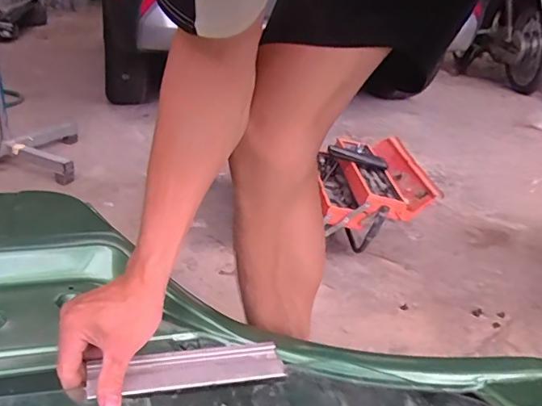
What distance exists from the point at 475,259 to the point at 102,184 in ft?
3.864

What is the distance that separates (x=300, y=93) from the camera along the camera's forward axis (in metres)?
0.545

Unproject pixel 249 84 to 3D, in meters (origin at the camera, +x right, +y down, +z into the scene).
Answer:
(-0.024, -0.121, 0.521)

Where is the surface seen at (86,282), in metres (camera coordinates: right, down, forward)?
(-0.235, 0.100, 0.606)

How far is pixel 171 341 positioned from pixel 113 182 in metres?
1.289

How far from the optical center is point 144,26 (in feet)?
7.002

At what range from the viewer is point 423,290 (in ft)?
4.171

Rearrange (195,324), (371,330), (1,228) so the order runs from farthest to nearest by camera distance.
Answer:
(371,330) → (1,228) → (195,324)

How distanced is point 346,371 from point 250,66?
13.17 inches

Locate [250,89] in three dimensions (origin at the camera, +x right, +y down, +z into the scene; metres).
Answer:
(-0.023, -0.116, 0.524)

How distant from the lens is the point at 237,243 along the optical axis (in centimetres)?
62.1

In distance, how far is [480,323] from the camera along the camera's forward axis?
46.11 inches

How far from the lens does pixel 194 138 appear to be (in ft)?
1.620

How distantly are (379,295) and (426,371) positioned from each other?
0.682 meters

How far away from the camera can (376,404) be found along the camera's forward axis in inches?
20.10

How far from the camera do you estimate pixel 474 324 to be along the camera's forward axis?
116.3 centimetres

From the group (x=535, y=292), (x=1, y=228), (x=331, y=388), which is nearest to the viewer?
(x=331, y=388)

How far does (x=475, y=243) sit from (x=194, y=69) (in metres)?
1.284

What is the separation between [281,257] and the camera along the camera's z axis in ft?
1.988

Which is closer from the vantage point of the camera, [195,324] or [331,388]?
[331,388]

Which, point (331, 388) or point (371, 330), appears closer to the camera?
point (331, 388)

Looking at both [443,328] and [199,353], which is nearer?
[199,353]
